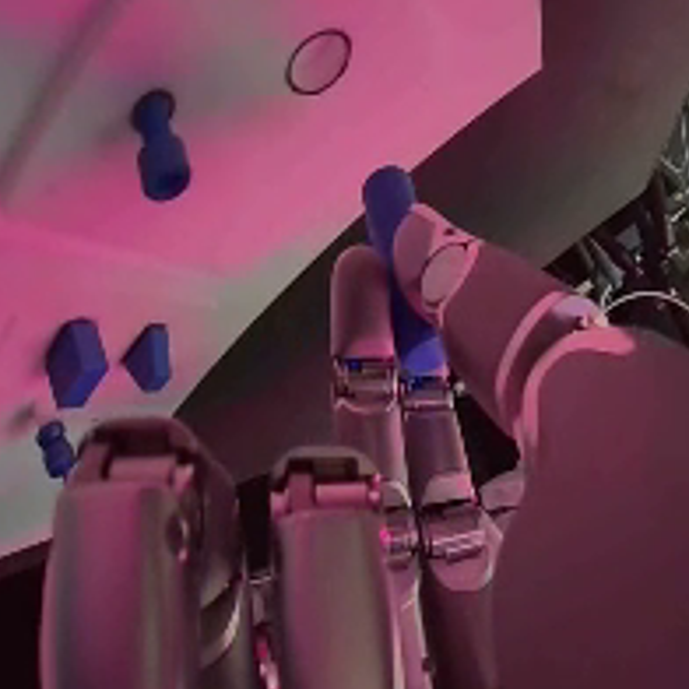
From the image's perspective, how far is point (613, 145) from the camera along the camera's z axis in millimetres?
356

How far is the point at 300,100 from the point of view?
0.499 ft

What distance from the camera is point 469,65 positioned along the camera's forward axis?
0.186m

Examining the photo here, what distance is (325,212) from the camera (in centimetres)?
22.1

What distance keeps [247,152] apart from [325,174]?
0.044 meters

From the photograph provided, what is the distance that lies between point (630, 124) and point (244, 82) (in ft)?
1.128

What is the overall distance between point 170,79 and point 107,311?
83 millimetres

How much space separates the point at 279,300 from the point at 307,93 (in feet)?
0.431

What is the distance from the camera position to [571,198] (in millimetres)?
420

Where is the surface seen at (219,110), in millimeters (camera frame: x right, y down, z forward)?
(-39, -54, 138)

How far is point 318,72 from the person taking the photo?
5.74 inches

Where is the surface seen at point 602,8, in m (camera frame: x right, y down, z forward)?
(0.114, -0.141, 0.191)

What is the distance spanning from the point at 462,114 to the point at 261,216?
102 mm

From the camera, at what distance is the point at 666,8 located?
20.4 cm

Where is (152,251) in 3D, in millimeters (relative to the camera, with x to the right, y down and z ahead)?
(-69, -27, 169)

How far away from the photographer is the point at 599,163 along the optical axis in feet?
1.239

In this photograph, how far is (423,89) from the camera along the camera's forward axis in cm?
18.4

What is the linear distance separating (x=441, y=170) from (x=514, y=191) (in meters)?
0.112
